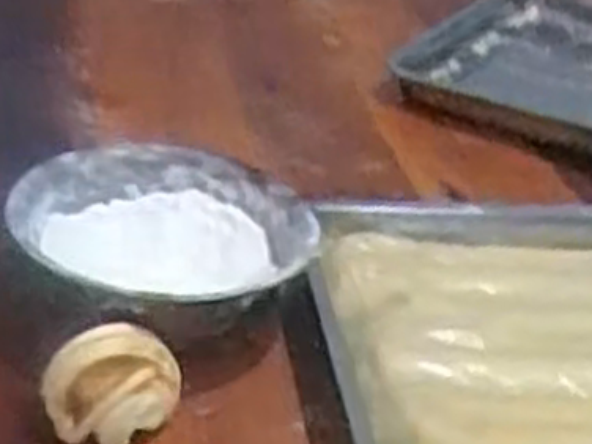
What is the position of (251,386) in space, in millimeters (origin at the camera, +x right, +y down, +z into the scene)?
(-32, 119, 847)

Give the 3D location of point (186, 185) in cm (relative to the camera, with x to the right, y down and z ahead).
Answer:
(-9.1, -3.1, 97.9)

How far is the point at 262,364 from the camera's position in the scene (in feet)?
2.838

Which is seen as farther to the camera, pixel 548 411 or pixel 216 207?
pixel 216 207

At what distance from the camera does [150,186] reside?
0.970 meters

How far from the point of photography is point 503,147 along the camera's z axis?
1.269 m

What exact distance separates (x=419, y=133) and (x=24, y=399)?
63.8cm

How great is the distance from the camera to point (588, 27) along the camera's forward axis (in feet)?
5.115

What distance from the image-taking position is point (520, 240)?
3.338 feet

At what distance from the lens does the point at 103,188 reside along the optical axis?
3.151ft

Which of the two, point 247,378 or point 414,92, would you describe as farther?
point 414,92

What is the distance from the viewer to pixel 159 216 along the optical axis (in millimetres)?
973

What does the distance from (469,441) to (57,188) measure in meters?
0.385

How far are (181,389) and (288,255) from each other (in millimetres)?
159

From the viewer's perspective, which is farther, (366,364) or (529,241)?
(529,241)

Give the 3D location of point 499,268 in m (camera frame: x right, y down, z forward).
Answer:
(0.164, 0.038, 0.972)

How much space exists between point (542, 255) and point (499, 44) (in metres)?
0.582

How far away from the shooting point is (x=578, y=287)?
97.0cm

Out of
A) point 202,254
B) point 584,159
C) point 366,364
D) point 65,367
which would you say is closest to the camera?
point 65,367

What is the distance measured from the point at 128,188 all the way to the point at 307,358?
217mm

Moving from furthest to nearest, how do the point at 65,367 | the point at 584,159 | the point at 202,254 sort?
1. the point at 584,159
2. the point at 202,254
3. the point at 65,367

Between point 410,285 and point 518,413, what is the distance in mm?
170

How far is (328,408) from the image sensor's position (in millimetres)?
842
